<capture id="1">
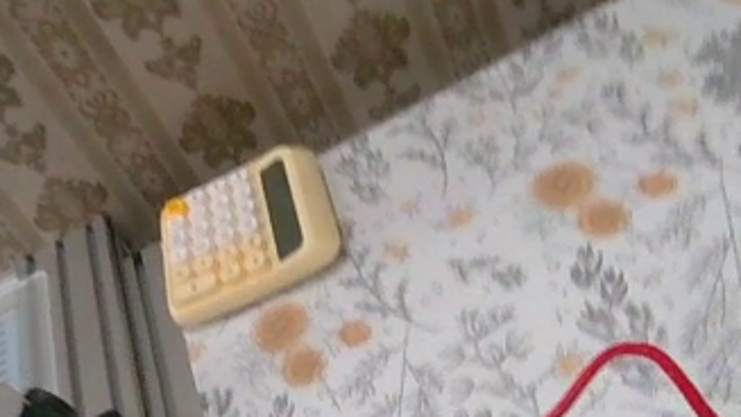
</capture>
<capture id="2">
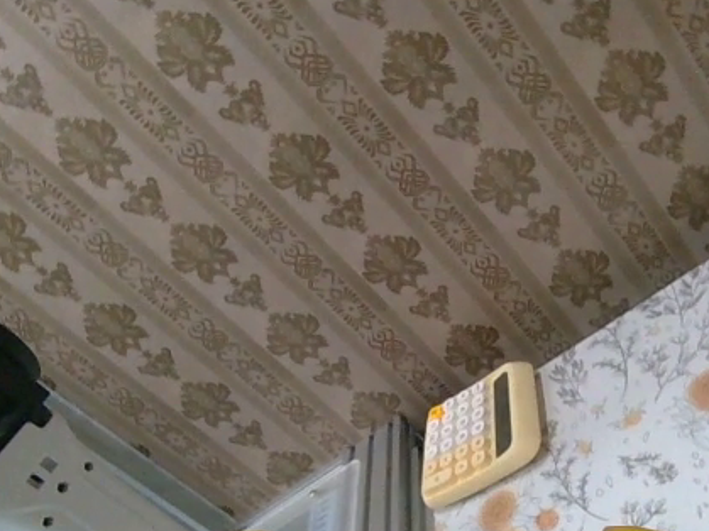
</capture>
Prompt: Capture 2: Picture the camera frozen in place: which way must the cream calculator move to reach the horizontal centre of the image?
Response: left

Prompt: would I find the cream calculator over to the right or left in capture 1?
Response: left

